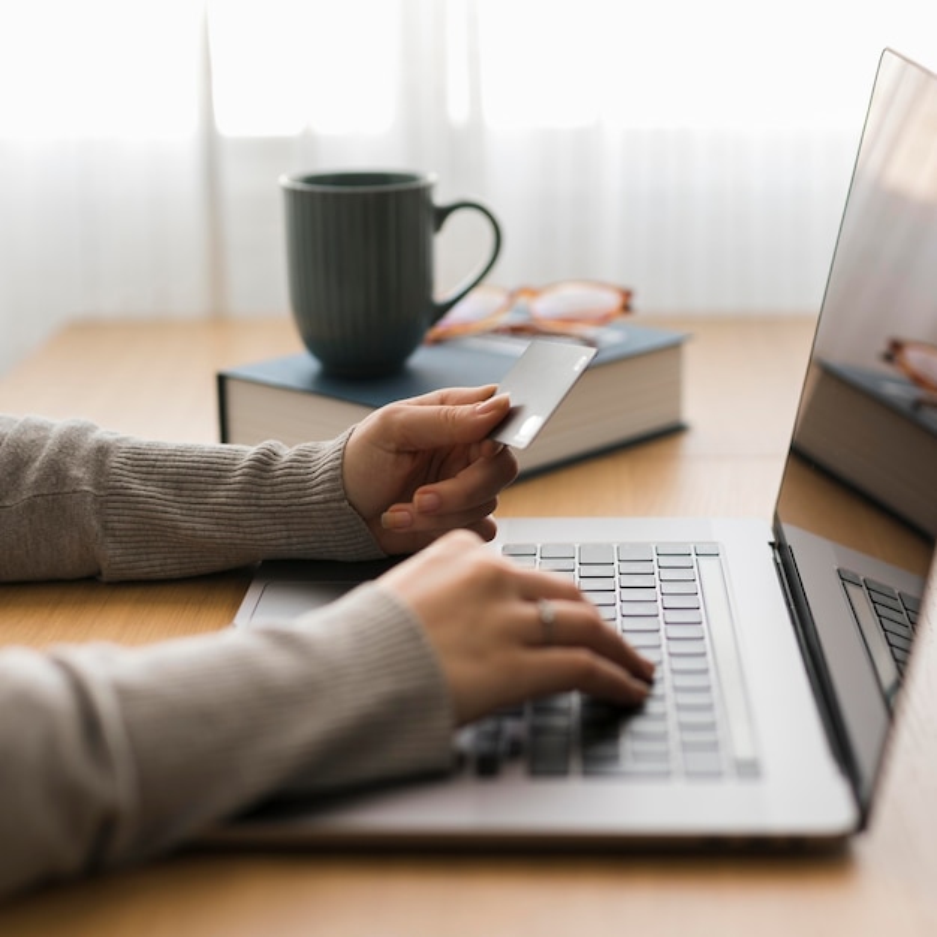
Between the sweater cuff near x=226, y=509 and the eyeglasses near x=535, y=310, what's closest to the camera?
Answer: the sweater cuff
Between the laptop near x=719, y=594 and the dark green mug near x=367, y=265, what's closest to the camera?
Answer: the laptop
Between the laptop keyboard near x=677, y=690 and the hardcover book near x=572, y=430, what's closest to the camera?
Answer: the laptop keyboard
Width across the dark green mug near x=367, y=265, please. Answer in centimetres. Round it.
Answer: 11 centimetres
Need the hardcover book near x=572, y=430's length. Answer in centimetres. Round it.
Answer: 25 centimetres
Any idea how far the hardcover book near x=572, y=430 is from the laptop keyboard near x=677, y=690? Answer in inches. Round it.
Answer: 12 inches
